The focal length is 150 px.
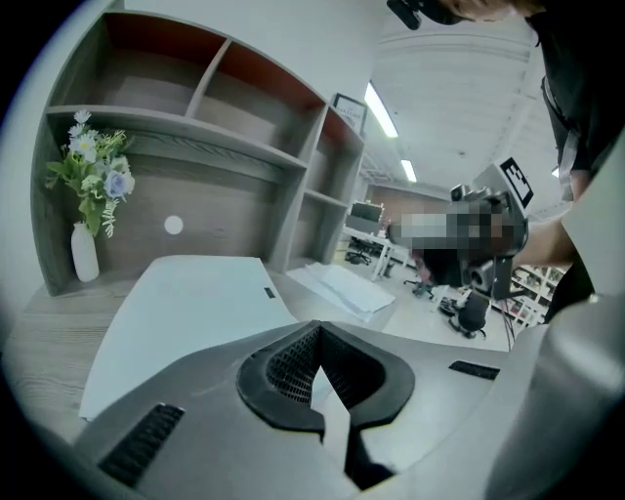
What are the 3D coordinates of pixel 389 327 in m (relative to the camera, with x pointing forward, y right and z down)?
(1.378, 0.780, 0.847)

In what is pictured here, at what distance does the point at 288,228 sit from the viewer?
0.441 m

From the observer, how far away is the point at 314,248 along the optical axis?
0.702 meters

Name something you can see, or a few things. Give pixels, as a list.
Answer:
- folder (187, 304)

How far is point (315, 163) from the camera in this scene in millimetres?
549

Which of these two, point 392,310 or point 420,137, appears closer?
point 392,310

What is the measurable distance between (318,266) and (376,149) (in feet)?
13.270

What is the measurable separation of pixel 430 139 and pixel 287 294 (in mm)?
3602

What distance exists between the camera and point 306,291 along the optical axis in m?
0.412

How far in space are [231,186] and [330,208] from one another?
407 millimetres

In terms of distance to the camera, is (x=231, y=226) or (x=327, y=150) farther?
(x=327, y=150)

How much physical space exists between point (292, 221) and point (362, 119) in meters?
0.552

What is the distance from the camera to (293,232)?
0.438 meters

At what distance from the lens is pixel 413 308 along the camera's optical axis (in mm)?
1878

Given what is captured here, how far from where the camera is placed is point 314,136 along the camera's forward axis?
0.362 metres

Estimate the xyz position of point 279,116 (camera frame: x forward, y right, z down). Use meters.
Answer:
(0.371, -0.117, -0.425)

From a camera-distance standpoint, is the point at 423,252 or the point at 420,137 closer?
the point at 423,252

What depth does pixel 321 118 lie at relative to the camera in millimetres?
343
